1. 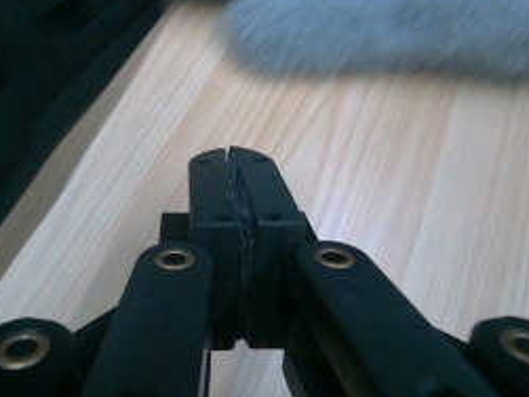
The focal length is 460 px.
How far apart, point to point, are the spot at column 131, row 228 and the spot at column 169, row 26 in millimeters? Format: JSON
{"estimate_mm": 75}
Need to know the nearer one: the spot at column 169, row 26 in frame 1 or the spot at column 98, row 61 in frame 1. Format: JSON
{"estimate": "spot at column 98, row 61 in frame 1"}
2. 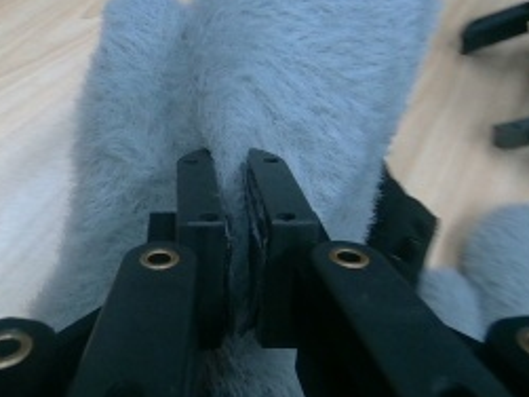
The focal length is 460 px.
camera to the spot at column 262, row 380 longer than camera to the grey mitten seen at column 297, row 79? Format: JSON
{"estimate": false}
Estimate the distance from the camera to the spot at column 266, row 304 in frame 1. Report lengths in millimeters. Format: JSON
{"estimate_mm": 88}
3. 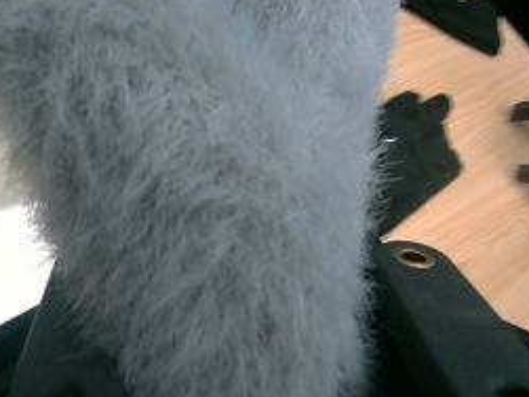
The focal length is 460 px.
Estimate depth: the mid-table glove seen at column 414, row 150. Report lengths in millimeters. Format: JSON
{"estimate_mm": 444}
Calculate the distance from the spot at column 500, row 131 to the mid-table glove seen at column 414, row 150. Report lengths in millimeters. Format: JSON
{"estimate_mm": 163}
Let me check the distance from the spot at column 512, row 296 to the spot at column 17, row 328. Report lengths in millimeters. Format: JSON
{"estimate_mm": 456}
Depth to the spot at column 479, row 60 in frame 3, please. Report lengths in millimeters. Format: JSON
{"estimate_mm": 599}
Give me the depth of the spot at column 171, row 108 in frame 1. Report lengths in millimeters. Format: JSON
{"estimate_mm": 140}
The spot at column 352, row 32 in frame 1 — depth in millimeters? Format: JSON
{"estimate_mm": 166}
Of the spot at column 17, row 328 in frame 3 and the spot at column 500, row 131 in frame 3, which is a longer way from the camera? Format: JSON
{"estimate": "spot at column 500, row 131 in frame 3"}
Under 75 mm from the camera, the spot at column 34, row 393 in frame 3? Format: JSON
{"estimate": true}
